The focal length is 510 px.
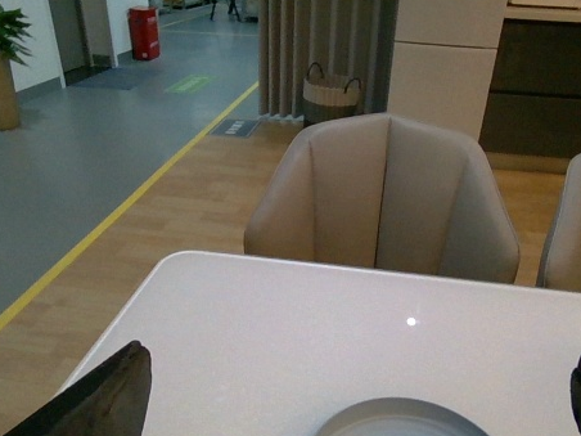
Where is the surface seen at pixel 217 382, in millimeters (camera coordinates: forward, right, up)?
(587, -84, -191)

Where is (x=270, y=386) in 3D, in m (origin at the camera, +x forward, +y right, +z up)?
(0.579, -0.023, -0.194)

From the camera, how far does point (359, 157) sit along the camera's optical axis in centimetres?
93.2

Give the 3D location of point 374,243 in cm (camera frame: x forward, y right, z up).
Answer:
(96.5, 15.9, -4.9)

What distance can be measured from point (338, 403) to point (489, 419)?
16.1 centimetres

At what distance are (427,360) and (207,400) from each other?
0.269 m

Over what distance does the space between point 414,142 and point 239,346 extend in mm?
495

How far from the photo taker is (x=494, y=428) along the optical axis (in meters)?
0.509

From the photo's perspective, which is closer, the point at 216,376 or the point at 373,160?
the point at 216,376

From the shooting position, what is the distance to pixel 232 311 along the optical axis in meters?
0.715

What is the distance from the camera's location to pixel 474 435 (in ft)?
1.569

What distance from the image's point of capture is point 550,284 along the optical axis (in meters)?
0.802

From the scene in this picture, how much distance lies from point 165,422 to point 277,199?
468 millimetres

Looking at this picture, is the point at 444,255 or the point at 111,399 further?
the point at 444,255

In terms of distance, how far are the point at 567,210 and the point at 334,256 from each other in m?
0.412

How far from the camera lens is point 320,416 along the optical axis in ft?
1.753

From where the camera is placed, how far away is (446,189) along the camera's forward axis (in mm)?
898

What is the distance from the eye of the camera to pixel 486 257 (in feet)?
2.782

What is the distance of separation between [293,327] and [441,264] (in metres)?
0.365

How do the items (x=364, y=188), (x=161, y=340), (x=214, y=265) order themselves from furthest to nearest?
(x=364, y=188) > (x=214, y=265) > (x=161, y=340)

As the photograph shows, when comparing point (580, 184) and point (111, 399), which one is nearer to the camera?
point (111, 399)

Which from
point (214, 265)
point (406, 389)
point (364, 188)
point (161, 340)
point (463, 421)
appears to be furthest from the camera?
point (364, 188)

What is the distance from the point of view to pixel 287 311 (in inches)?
28.15
